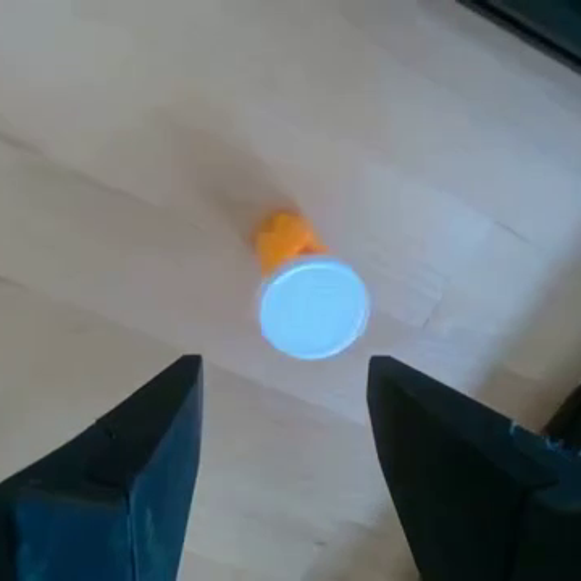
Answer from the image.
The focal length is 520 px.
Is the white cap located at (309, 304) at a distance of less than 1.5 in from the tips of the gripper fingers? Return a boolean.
true
